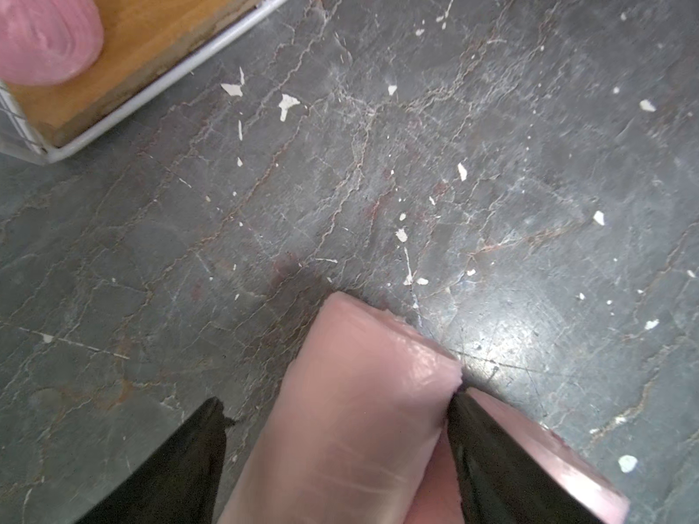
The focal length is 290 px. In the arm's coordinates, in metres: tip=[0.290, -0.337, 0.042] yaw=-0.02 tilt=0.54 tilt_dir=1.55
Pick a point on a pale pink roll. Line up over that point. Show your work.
Pale pink roll: at (388, 363)
Spot straight below the gripper: (337, 416)
Offset right in the image ≈ 0.015 m
Offset up in the image ≈ 0.019 m
Image right, in the arm's axes = (cos(yaw), sin(yaw)) = (cos(-0.02), sin(-0.02)) = (1.000, -0.020)
Image up, in the arm's axes = (-sin(yaw), cos(yaw)) = (0.020, 1.000)
Move = offset right * image right + offset up * image up = 0.015 * (1.000, -0.020) + 0.019 * (0.020, 1.000) = (0.015, 0.019) m
New position = tip + move = (0.290, -0.337) + (0.015, 0.019) = (0.305, -0.318) m
Length of the move = sqrt(0.015^2 + 0.019^2) = 0.024 m
Lined up before moving (within 0.02 m)? 0.024 >= 0.02, so no
